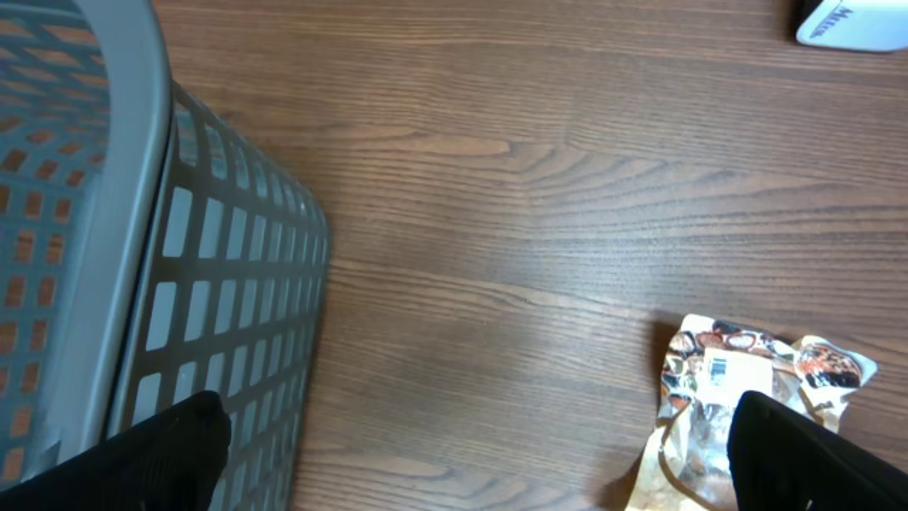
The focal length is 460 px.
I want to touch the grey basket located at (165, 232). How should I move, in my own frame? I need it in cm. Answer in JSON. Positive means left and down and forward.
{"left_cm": 10.2, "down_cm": -0.9, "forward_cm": 7.9}
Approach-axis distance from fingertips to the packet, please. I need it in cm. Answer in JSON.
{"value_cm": 20.9}
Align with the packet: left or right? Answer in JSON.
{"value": "right"}
